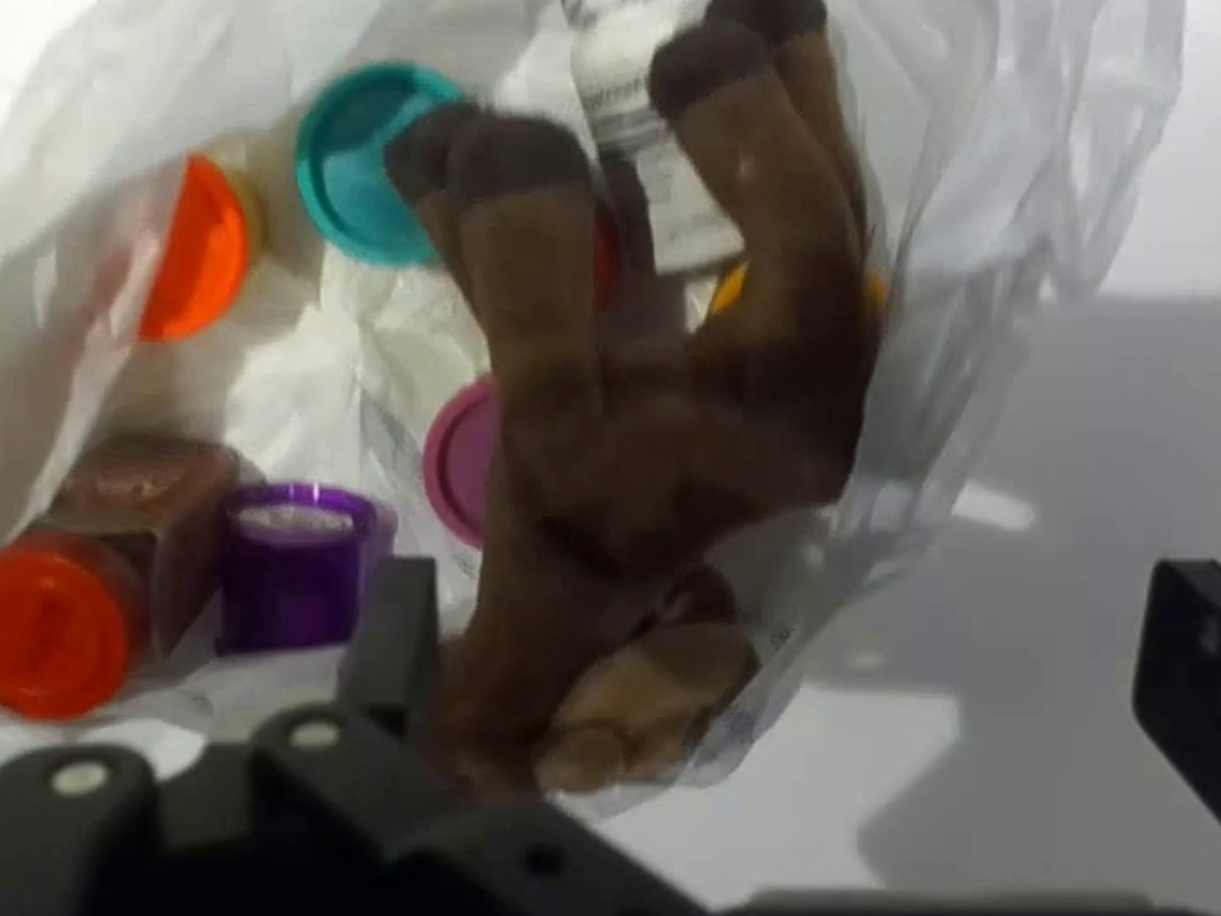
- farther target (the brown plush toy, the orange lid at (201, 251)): the orange lid
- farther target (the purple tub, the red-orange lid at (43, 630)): the purple tub
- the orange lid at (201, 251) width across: 0.023 metres
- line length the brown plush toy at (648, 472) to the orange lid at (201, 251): 0.145 metres
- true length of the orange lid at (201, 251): 0.044 metres
